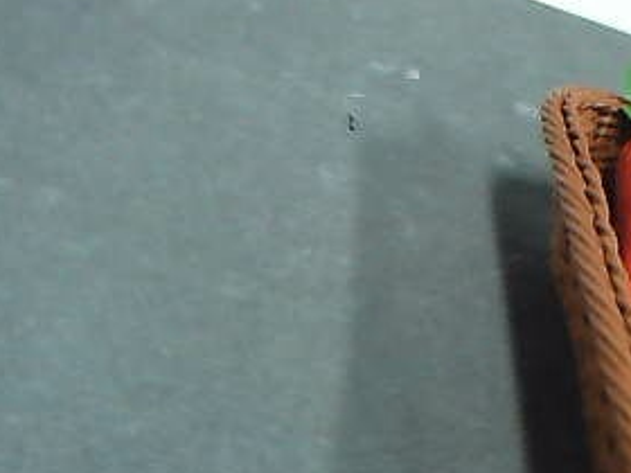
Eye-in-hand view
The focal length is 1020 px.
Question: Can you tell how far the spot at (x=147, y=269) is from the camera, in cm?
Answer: roughly 34.8 cm

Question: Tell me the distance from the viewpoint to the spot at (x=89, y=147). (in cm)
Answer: roughly 39.9 cm

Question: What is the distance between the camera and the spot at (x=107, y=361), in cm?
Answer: roughly 30.6 cm

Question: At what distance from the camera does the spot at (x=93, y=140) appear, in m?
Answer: roughly 0.405 m

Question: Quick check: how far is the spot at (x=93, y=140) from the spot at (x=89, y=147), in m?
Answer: roughly 0.006 m

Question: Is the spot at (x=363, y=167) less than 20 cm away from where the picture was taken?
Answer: nope

